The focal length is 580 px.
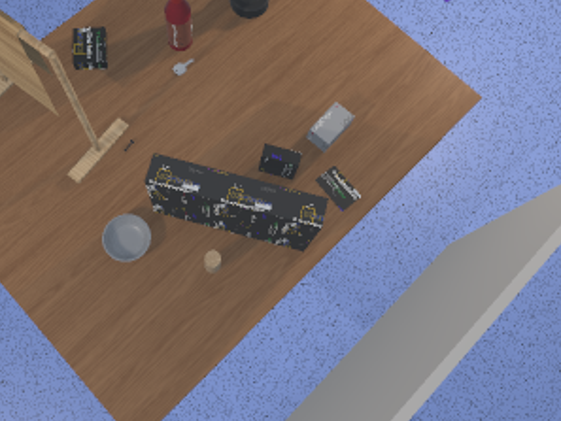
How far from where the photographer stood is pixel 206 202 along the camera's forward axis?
1.005 m

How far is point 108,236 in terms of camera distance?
1.124 meters

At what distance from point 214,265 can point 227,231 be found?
0.108m

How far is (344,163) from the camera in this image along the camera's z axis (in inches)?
48.74

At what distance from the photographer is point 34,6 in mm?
2039

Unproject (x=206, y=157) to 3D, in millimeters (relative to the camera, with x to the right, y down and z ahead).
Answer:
(-156, -110, 1206)

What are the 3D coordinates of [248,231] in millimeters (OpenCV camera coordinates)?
(-64, 40, 1125)

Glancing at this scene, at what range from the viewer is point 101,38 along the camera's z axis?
1.219 meters

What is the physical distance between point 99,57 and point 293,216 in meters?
0.577

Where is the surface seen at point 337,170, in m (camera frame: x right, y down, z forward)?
(0.115, -0.083, 1.231)

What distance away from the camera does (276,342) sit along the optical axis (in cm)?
183.1

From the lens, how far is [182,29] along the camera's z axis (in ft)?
3.879

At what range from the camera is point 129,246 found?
1.134m

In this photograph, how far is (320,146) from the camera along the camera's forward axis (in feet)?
4.031
